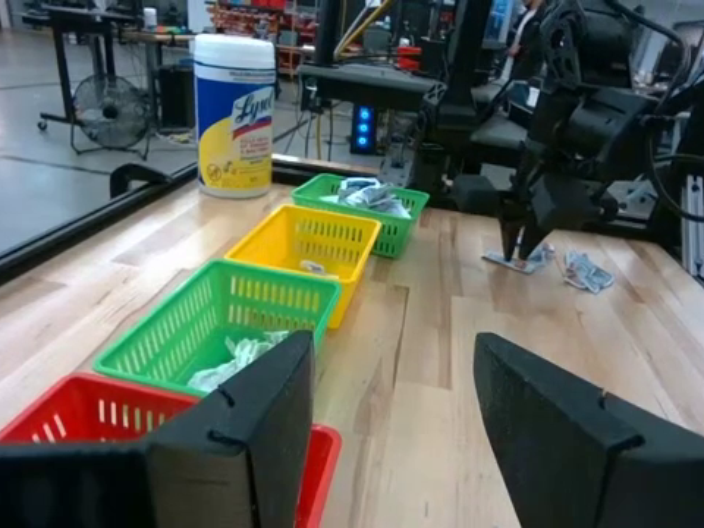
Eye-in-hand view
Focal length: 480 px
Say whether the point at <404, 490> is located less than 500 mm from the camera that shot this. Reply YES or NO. YES
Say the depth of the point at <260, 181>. Approx. 745 mm
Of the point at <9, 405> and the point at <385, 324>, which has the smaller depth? The point at <9, 405>
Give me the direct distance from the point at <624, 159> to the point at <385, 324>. Approx. 259 mm
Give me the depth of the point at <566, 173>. Approx. 474 mm
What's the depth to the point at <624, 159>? Approx. 411 mm
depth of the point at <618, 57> Approx. 408 mm
